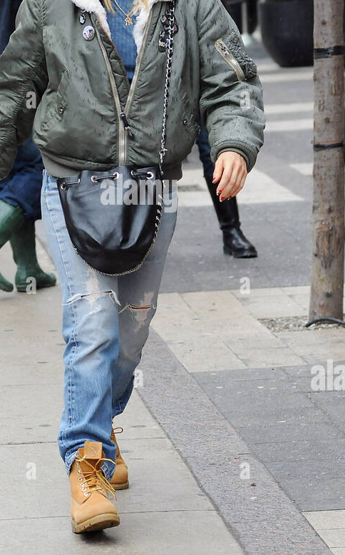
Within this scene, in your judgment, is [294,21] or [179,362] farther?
[294,21]

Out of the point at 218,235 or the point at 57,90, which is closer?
the point at 57,90

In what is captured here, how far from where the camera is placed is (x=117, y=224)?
471cm

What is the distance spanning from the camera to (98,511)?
4731 millimetres

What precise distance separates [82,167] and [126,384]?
773mm

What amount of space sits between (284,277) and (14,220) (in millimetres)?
1490

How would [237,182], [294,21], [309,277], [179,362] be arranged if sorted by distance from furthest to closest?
[294,21]
[309,277]
[179,362]
[237,182]

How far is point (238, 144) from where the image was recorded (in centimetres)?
471

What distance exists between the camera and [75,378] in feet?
15.8

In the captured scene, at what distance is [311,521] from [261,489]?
0.32 metres

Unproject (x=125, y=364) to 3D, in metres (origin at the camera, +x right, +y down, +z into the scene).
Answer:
(-0.15, 0.27, 5.08)

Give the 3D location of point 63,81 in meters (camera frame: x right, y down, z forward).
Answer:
(-0.32, -0.58, 4.76)

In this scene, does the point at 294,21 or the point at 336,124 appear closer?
the point at 336,124

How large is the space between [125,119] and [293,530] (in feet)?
4.31

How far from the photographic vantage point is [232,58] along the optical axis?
485 centimetres

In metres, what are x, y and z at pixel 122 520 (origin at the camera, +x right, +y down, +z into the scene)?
(-0.15, 0.75, 5.01)

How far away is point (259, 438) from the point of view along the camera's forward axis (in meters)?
5.75

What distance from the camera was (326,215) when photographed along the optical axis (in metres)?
7.32

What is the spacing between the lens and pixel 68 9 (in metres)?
4.79

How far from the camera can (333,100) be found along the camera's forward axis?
7.23m

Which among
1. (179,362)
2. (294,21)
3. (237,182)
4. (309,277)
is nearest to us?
(237,182)

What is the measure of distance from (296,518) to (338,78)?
9.34 feet

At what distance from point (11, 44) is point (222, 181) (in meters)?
0.80
